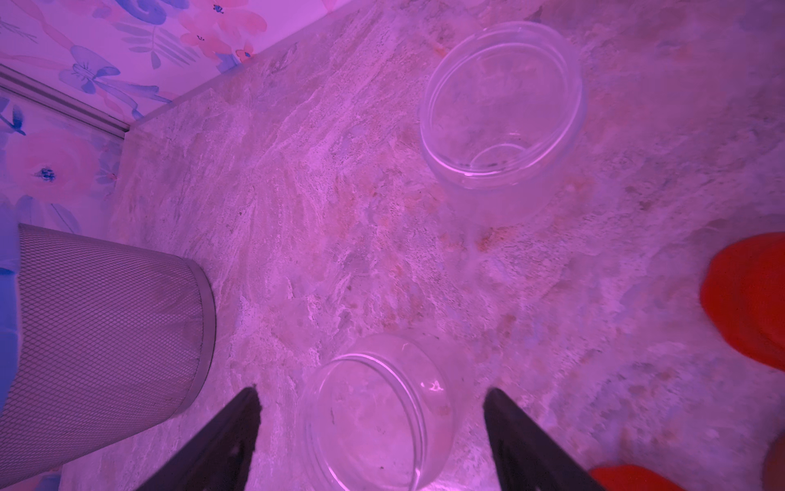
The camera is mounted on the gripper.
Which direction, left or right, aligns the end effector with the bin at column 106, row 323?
left
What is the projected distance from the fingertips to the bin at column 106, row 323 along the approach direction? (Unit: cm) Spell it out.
fourteen centimetres
